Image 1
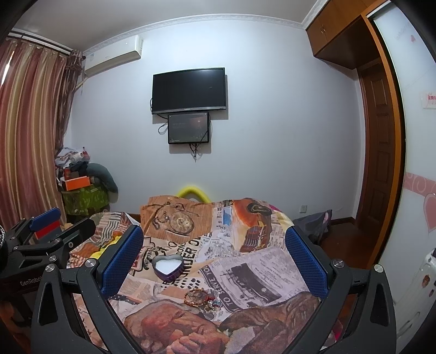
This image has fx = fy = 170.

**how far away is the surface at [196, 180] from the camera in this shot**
167 cm.

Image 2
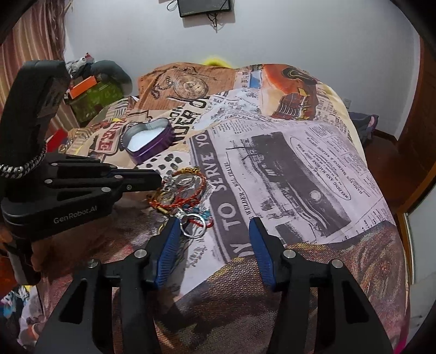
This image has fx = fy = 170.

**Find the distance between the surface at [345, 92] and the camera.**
99 cm.

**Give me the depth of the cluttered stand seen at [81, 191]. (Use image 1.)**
130 cm.

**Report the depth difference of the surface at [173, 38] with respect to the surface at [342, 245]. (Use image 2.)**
90 cm.

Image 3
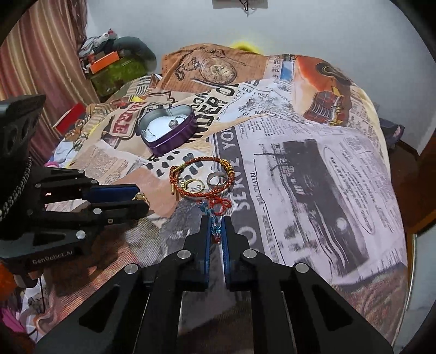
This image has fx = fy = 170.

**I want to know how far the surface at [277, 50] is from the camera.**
93 cm.

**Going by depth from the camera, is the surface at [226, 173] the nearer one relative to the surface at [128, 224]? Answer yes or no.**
No.

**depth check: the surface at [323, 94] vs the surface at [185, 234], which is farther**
The surface at [323, 94].

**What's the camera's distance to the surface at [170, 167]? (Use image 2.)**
20 cm.

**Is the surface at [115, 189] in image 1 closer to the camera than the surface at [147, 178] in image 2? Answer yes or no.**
No.

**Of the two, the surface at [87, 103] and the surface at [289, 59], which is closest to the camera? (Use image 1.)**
The surface at [289, 59].

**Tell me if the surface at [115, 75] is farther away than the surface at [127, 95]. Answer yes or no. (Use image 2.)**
No.

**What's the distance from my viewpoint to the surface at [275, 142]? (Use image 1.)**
155 cm.

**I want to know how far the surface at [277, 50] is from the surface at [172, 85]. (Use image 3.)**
101 cm.

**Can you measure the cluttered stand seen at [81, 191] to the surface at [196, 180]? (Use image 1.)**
120 cm.

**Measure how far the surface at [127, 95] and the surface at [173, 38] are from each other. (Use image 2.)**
84 cm.

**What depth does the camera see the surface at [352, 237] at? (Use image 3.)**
11 cm.

